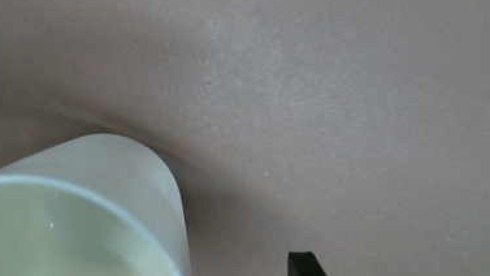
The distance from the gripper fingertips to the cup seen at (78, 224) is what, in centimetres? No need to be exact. 4 centimetres
